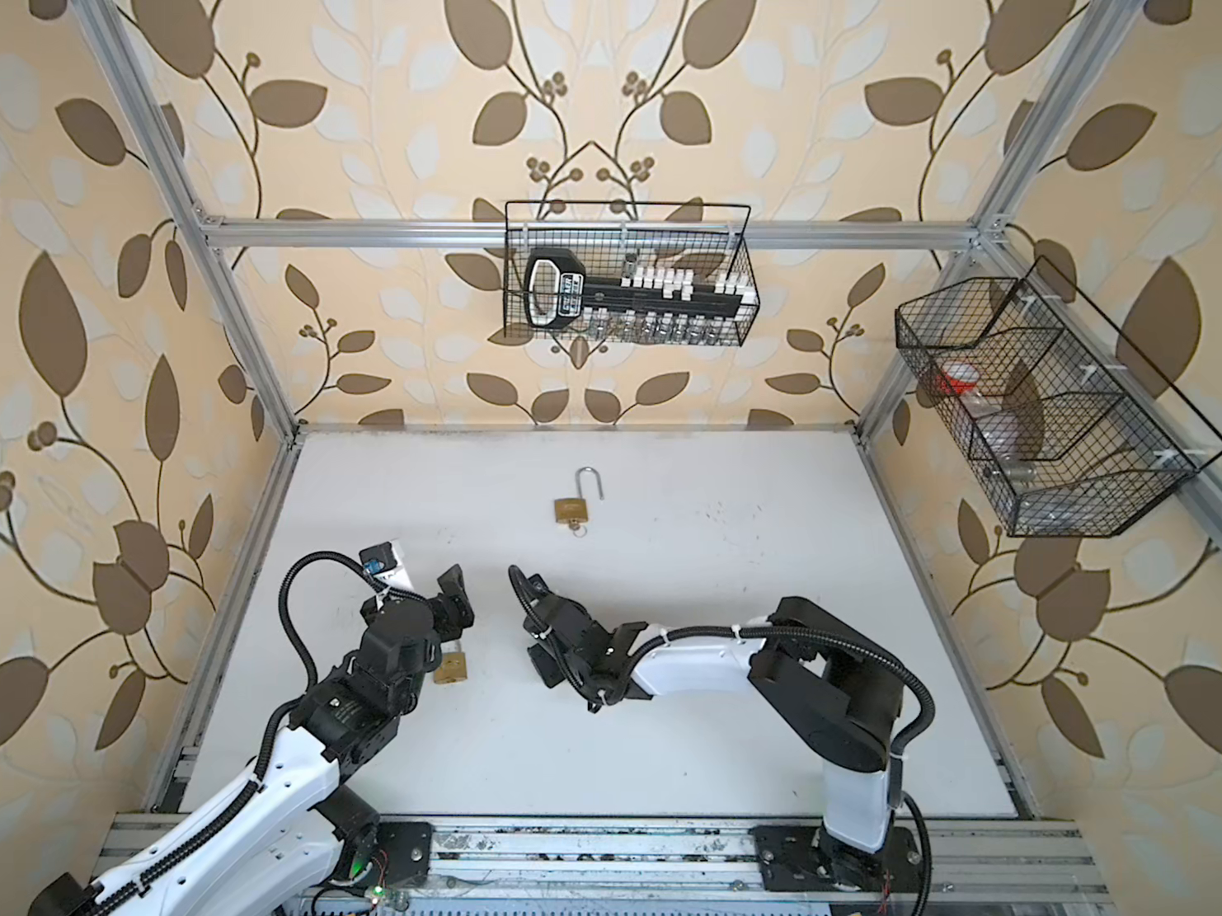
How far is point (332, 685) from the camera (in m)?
0.600
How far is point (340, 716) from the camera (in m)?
0.569
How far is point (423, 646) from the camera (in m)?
0.599
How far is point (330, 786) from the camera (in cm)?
54.0
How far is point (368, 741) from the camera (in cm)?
56.5
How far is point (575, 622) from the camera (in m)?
0.722
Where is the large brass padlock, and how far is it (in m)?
(567, 508), 1.084 m
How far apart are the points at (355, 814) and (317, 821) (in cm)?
4.1
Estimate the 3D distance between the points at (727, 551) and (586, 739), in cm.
40.6
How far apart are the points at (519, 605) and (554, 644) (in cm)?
6.3
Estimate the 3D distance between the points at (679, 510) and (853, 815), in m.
0.572
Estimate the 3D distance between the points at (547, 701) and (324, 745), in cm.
35.8
